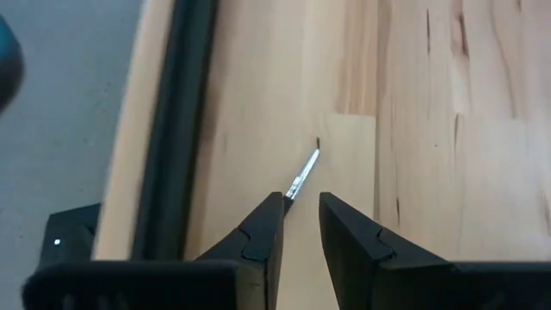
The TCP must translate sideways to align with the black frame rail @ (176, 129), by 60 millimetres left.
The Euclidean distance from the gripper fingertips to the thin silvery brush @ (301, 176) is 36 millimetres.
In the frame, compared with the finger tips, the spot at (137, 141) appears higher.
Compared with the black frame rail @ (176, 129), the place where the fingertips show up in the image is lower.
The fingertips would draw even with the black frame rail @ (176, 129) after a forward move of 37 millimetres.
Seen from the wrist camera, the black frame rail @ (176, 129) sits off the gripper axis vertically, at 21 millimetres up.
